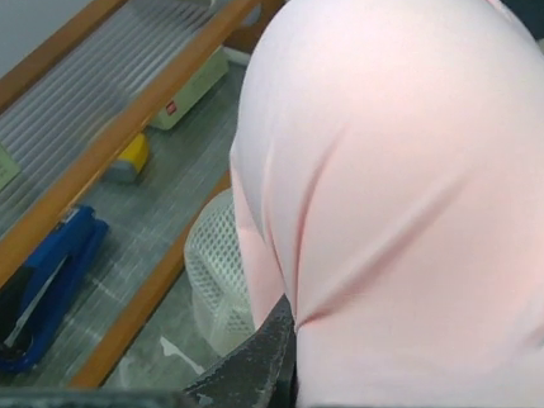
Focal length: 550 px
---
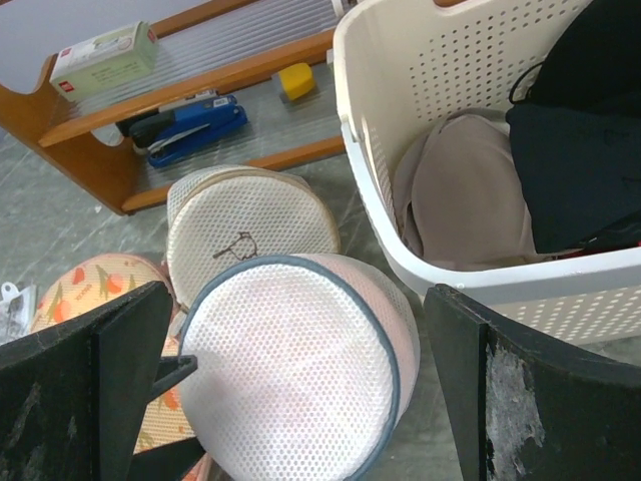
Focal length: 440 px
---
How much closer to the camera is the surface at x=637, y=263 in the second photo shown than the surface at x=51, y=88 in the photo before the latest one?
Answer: 0.268 m
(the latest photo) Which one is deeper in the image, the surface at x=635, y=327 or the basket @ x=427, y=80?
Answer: The basket @ x=427, y=80
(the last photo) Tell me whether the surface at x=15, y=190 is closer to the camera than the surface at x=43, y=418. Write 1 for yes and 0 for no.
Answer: 0
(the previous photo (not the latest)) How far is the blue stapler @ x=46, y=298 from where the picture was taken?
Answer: About 0.484 m
